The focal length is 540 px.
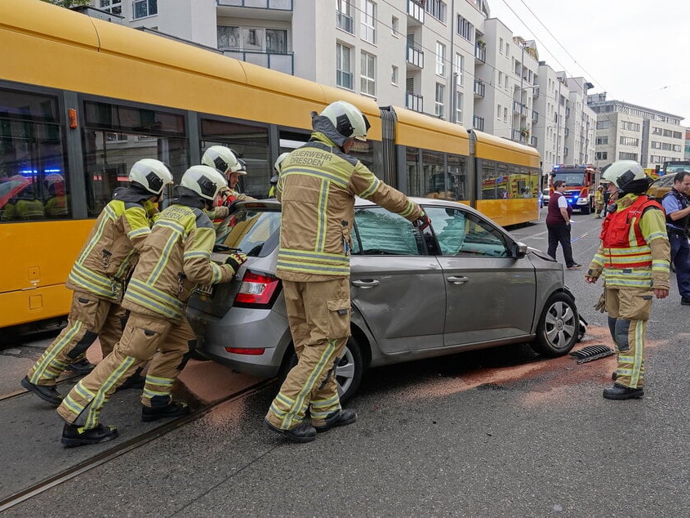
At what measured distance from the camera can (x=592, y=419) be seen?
3.76 m

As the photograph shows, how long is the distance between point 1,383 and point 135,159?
282 cm

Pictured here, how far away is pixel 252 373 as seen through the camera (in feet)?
11.9

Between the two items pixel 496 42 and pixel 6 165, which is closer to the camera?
pixel 6 165

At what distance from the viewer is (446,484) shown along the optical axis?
116 inches

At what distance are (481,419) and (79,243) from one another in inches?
175

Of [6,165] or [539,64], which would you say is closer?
[6,165]

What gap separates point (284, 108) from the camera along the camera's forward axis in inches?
321

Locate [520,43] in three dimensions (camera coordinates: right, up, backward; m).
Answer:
(17.13, 20.99, -52.61)

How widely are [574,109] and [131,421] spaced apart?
85300mm

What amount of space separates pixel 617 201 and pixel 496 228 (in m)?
1.01

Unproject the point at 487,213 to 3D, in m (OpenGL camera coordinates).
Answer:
(4.72, 1.50, -17.82)

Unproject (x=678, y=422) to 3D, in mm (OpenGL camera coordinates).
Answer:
(2288, -1121, -3682)

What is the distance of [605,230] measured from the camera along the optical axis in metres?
4.50

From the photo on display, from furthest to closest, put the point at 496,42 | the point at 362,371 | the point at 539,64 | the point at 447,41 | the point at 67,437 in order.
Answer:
the point at 539,64 → the point at 496,42 → the point at 447,41 → the point at 362,371 → the point at 67,437

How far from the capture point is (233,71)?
7362mm

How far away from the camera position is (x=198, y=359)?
403 cm

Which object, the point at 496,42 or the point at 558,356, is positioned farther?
the point at 496,42

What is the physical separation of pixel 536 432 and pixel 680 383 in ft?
5.79

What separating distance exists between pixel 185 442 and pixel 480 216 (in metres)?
3.05

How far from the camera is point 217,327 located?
3714mm

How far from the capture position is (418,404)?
4.08 metres

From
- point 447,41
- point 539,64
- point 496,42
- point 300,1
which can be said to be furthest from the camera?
point 539,64
